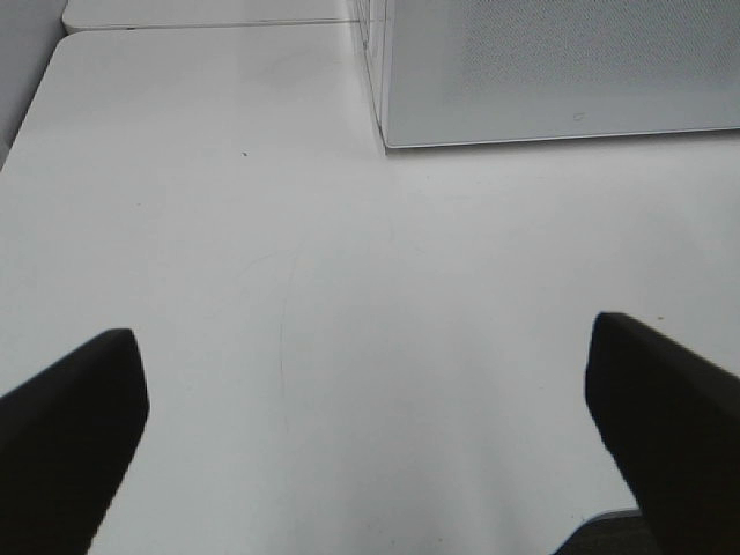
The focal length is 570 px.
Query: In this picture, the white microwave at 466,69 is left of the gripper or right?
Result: right
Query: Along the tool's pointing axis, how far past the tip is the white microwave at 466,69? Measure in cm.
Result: about 38.3 centimetres
